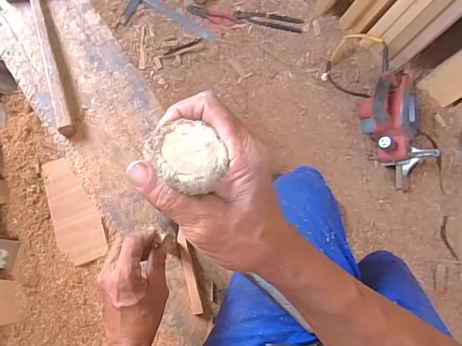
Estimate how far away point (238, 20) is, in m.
1.309
